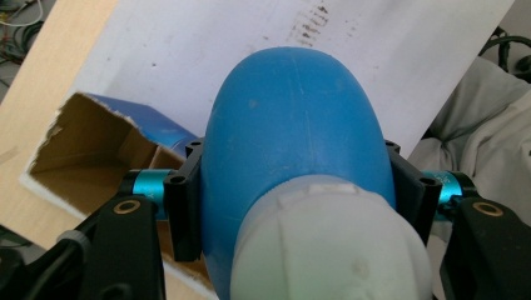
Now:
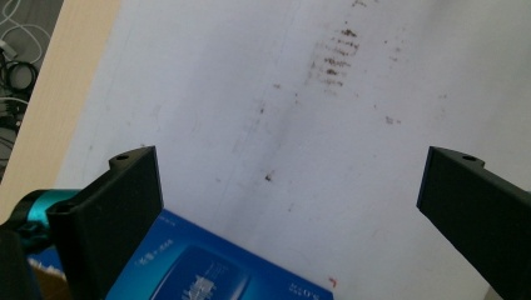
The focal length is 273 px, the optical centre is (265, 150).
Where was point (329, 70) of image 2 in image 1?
[305, 34]
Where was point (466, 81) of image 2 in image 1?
[392, 60]
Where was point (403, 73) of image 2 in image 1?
[354, 45]
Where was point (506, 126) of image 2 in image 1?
[410, 94]
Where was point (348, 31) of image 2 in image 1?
[322, 8]
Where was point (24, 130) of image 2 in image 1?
[43, 35]
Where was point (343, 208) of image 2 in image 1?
hidden
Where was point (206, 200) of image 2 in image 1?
[199, 114]
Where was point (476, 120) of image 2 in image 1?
[393, 87]
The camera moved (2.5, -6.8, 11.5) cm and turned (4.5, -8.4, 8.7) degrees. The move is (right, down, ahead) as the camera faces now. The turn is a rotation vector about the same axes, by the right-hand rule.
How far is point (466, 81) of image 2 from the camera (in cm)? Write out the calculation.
Match in image 1: (392, 60)
Lens distortion: small
Without the rotation = (392, 60) rotated by (-4.5, 8.4, -8.7) degrees = (425, 55)
Shift in x = 425 − 466 = -41 px
Pixels from centre = 425 − 265 = 160 px
Depth = (focal length × move right − pixels from centre × move ahead) ÷ shift = (273 × 2.5 − 160 × 11.5) ÷ (-41) = (682.5 − 1840) ÷ (-41) = -1157.5 ÷ (-41) = 28.2 cm
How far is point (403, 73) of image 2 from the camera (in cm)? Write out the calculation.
Match in image 1: (354, 45)
Lens distortion: small
Without the rotation = (354, 45) rotated by (-4.5, 8.4, -8.7) degrees = (381, 48)
Shift in y = 48 − 73 = -25 px
Pixels from centre = 48 − 150 = -102 px
Depth = (focal length × move down − pixels from centre × move ahead) ÷ shift = (273 × (-6.8) − (-102) × 11.5) ÷ (-25) = (-1856.4 − (-1173)) ÷ (-25) = -683.4 ÷ (-25) = 27.3 cm
